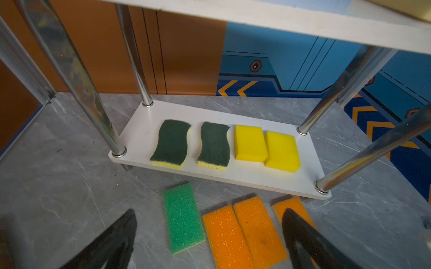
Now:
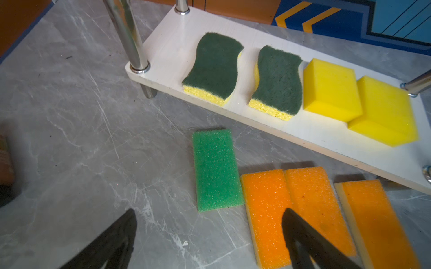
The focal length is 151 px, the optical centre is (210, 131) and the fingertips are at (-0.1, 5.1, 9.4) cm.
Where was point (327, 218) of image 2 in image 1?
[265, 234]
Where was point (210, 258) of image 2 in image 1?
out of view
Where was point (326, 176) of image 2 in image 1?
[262, 202]
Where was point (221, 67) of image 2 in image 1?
[175, 144]
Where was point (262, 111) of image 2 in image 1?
[207, 167]
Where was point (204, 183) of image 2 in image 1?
[174, 229]
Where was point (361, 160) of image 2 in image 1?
[275, 186]
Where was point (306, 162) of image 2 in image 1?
[250, 194]
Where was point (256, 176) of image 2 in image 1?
[212, 215]
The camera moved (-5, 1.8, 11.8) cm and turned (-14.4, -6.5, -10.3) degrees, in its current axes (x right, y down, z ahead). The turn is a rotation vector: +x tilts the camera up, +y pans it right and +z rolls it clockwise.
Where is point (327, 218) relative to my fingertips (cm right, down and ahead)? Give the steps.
Match in image 1: (265, 234)
Lens distortion: small
With the camera's turn undone = (265, 234) rotated by (14.4, 6.5, 10.3) degrees = (262, 197)
Disparity in x = 262 − 327 = -65 px
Pixels from centre = 262 − 210 = 52 px
Depth = (focal length × move right − pixels from centre × move ahead) / disparity = (151 × (-5) − 52 × 11.8) / (-65) = (-755 − 613.6) / (-65) = -1368.6 / (-65) = 21.1 cm
Right of the camera ≈ 16.5 cm
Down from the camera ≈ 11.4 cm
From the fingertips = (right, down, depth) − fingertips = (16.5, 11.4, 21.1) − (-0.1, 5.1, 9.4) = (16.6, 6.3, 11.7) cm
If I closed now, would that point be between the fingertips? no
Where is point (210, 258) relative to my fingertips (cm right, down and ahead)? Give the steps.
Match in image 1: out of view, so can't triangulate
Estimated depth ≈ 20.4 cm
Right of the camera ≈ 0.0 cm
Down from the camera ≈ 16.1 cm
From the fingertips = (right, down, depth) − fingertips = (0.0, 16.1, 20.4) − (-0.1, 5.1, 9.4) = (0.1, 11.0, 11.0) cm
If I closed now, would that point be between the fingertips? no
